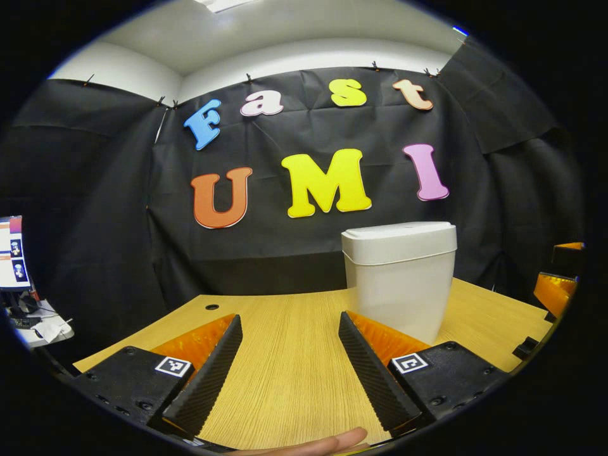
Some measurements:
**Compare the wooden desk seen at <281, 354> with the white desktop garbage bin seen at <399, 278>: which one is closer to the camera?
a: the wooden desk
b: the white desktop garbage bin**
b

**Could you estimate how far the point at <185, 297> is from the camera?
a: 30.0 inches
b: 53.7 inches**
a

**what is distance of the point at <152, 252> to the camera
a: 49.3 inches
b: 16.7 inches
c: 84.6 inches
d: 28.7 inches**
d

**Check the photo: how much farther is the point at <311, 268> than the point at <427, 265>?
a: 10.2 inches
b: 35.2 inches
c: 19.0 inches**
c

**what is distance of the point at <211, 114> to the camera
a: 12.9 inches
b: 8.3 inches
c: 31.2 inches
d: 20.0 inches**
c

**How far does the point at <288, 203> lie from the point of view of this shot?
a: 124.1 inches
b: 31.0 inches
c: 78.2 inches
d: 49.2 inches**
b

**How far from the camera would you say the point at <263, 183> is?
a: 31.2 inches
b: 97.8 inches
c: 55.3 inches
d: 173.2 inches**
a

